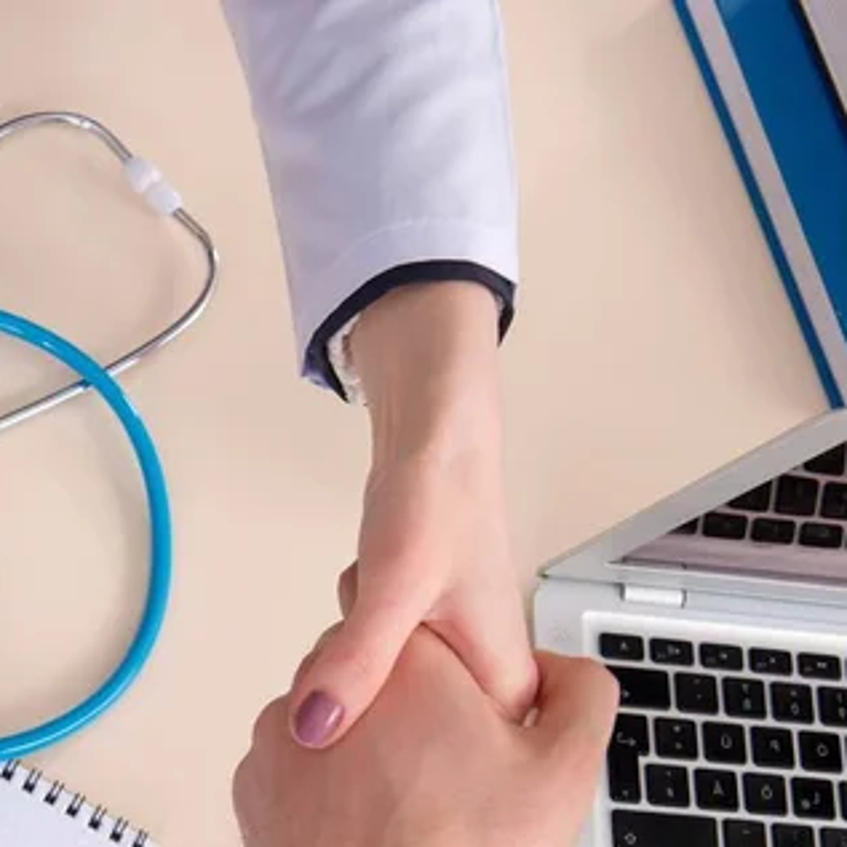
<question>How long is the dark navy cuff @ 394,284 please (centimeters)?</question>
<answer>Roughly 6.8 centimeters at its longest.</answer>
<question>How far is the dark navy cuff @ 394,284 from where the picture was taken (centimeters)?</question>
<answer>It's about 76.7 centimeters away.</answer>
